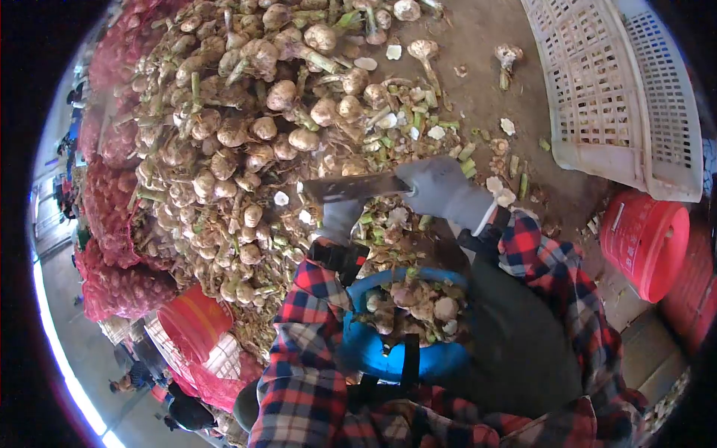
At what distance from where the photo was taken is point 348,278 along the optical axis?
351mm

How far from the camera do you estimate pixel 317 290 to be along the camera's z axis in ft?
0.938

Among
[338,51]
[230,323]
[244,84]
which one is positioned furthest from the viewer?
[230,323]

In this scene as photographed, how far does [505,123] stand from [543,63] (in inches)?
8.11

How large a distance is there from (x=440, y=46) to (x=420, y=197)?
0.361 meters

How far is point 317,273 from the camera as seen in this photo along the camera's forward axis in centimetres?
29.0

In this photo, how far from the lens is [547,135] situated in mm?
378

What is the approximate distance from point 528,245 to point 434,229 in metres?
0.261

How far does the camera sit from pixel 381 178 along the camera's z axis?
0.953 feet

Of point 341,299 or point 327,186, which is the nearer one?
point 327,186

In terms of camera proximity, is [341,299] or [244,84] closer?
[341,299]

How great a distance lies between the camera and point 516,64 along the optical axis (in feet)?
1.145

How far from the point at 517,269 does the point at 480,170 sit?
0.250 m

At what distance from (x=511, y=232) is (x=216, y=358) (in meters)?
1.078

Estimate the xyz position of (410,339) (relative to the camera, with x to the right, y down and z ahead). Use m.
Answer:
(0.066, 0.240, 0.438)

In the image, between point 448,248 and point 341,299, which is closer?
point 341,299

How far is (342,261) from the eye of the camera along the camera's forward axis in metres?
0.334

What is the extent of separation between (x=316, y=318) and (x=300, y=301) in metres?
0.031

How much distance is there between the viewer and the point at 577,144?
0.930 ft

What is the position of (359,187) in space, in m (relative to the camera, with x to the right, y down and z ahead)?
(-0.023, -0.045, 0.271)

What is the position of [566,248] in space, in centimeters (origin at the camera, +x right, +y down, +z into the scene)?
(23.9, 3.0, 21.9)

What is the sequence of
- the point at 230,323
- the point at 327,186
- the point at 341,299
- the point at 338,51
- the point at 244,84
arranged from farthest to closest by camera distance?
the point at 230,323 > the point at 338,51 > the point at 244,84 > the point at 341,299 > the point at 327,186

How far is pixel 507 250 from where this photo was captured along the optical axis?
246 millimetres
